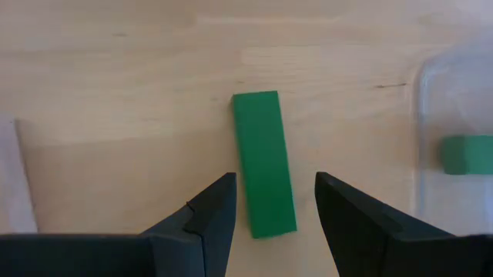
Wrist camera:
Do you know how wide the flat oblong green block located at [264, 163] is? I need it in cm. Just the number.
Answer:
2.3
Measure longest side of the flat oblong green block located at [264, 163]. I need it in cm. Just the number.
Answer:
7.0
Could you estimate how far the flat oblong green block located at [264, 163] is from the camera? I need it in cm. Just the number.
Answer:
11.8
